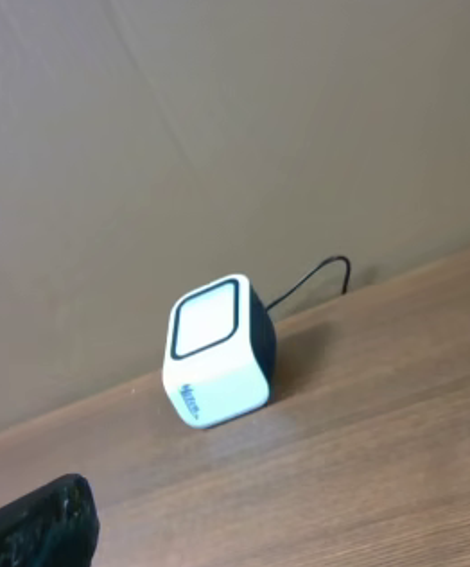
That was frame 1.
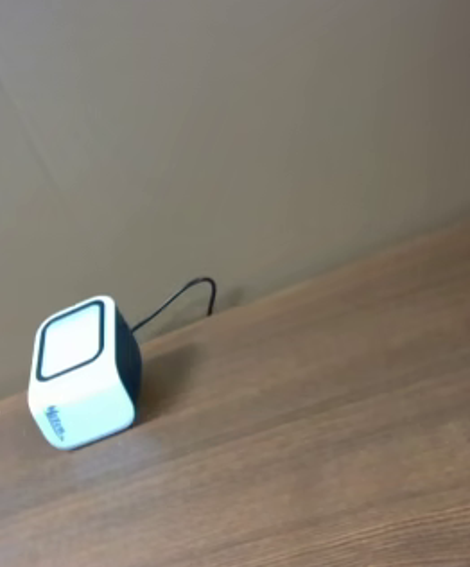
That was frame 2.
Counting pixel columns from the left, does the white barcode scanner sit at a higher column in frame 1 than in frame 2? Yes.
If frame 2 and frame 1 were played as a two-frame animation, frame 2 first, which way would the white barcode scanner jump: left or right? Right.
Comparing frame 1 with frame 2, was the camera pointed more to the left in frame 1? Yes.
